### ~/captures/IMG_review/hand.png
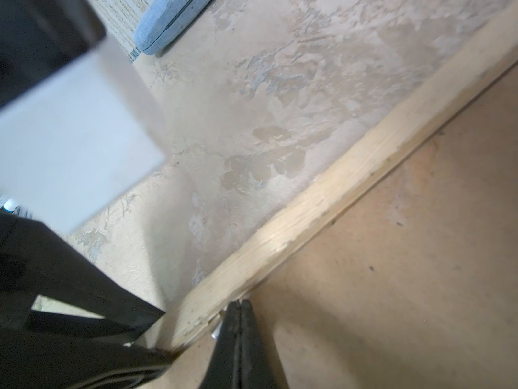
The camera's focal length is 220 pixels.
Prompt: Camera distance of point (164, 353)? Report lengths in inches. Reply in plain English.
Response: The camera sees point (164, 353) at a depth of 3.9 in.

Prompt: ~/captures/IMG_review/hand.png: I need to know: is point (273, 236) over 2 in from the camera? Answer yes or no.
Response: Yes.

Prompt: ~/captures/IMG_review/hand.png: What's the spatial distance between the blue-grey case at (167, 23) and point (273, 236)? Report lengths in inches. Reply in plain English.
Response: The blue-grey case at (167, 23) and point (273, 236) sit about 11.4 in from each other.

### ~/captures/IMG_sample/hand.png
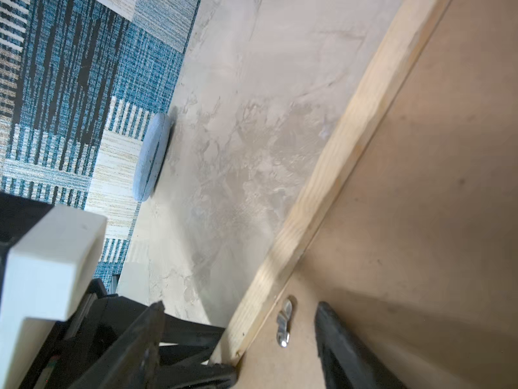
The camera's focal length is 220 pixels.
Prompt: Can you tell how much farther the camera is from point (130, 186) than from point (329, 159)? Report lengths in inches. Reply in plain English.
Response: The depth of point (130, 186) minus the depth of point (329, 159) comes out to 16.1 in.

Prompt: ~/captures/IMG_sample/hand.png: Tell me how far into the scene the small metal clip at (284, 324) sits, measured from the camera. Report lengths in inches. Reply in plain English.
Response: Seen from the camera, the small metal clip at (284, 324) lies at a depth of 4.9 in.

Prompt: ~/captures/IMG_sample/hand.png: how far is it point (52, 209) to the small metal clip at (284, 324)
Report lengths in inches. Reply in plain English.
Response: The 3D distance between point (52, 209) and the small metal clip at (284, 324) comes to 4.9 in.

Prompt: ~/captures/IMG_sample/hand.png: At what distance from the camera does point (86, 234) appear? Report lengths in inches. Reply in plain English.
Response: The camera depth at point (86, 234) is 3.2 in.

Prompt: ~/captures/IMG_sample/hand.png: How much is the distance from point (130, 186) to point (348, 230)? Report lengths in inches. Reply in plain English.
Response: Going straight from point (130, 186) to point (348, 230) covers 22.0 in.

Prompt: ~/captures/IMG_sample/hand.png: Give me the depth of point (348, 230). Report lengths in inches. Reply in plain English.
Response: Seen from the camera, point (348, 230) lies at a depth of 4.2 in.

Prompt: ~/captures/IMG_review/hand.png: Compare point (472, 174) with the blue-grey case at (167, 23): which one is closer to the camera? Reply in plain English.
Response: Depth-wise, of point (472, 174) and the blue-grey case at (167, 23), the nearer is point (472, 174).

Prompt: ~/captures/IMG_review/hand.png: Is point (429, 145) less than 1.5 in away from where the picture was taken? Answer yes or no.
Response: No.

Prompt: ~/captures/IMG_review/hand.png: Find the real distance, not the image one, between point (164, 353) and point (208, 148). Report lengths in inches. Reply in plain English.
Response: Point (164, 353) and point (208, 148) sit about 4.9 in from each other.

